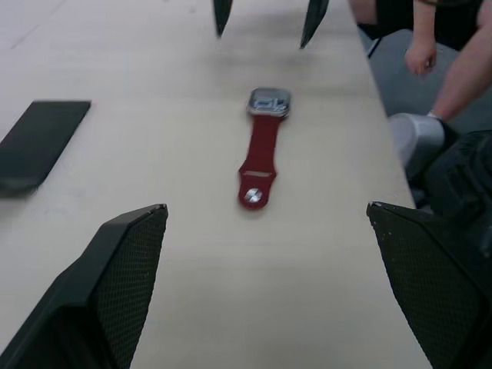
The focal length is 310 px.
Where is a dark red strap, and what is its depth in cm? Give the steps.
Location: (257, 171)
Edges: (244, 160), (274, 164)
Size in pixels = sqrt((274 - 244)**2 + (164 - 160)**2) = 30 px
Real size ~ 2.1 cm
Distance = focal length * real size / size in pixels = 310 * 2.1 / 30 = 21.7 cm
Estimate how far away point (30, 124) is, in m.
0.253
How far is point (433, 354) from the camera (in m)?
0.069
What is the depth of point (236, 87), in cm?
28.2
